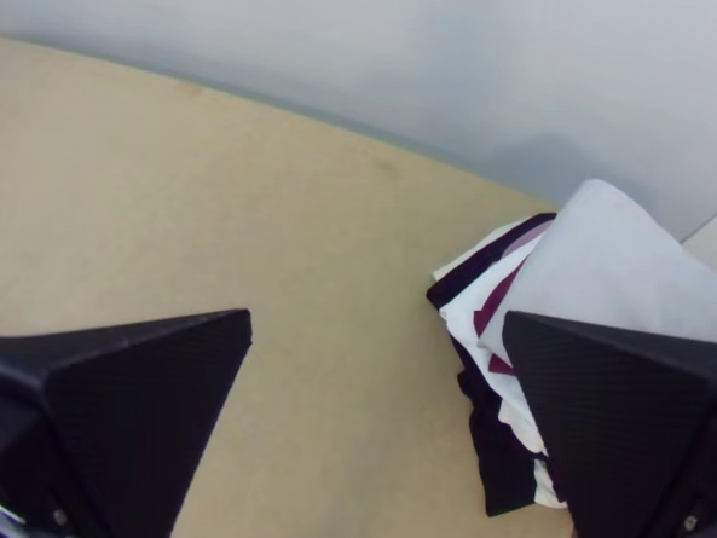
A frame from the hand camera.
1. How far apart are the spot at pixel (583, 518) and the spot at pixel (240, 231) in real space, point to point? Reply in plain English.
roughly 0.426 m
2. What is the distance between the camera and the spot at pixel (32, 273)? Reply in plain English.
The depth is 0.371 m.
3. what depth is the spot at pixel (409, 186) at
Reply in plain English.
Roughly 0.507 m.
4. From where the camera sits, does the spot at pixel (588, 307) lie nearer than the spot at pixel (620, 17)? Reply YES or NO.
YES.
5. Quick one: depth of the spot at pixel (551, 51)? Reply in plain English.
Depth: 0.402 m.
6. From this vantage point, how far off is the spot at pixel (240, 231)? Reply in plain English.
Around 0.443 m.
